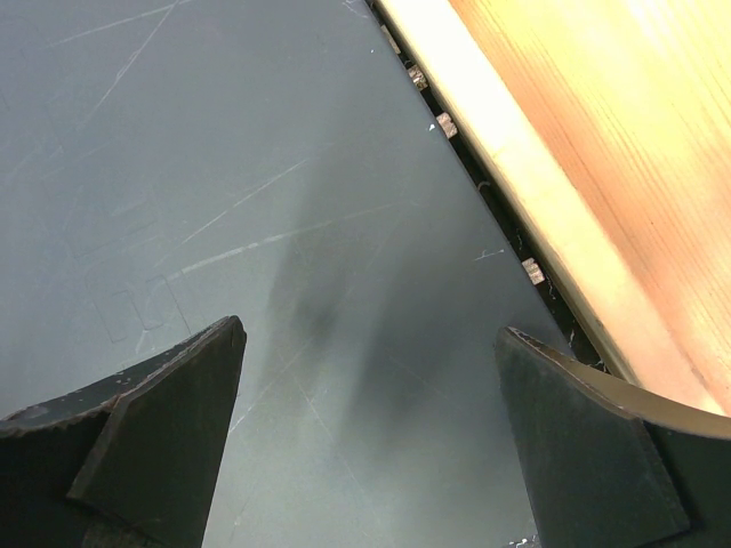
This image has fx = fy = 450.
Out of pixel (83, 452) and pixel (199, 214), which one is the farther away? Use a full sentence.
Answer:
Looking at pixel (83, 452) and pixel (199, 214), the one further back is pixel (199, 214).
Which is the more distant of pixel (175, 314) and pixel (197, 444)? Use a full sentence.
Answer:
In terms of distance to the camera, between pixel (175, 314) and pixel (197, 444) the larger belongs to pixel (175, 314).
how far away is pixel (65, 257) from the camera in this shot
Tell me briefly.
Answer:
The depth at pixel (65, 257) is 20.2 centimetres.
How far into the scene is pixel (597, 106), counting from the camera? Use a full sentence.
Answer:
Relative to the camera, pixel (597, 106) sits at a depth of 17.9 centimetres.
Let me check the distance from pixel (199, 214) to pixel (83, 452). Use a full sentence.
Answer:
Measured point to point, pixel (199, 214) and pixel (83, 452) are 13.0 centimetres apart.
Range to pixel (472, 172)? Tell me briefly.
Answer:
The distance from the camera to pixel (472, 172) is 16.4 centimetres.
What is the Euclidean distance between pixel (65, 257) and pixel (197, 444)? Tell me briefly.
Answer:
Going straight from pixel (65, 257) to pixel (197, 444) covers 14.2 centimetres.
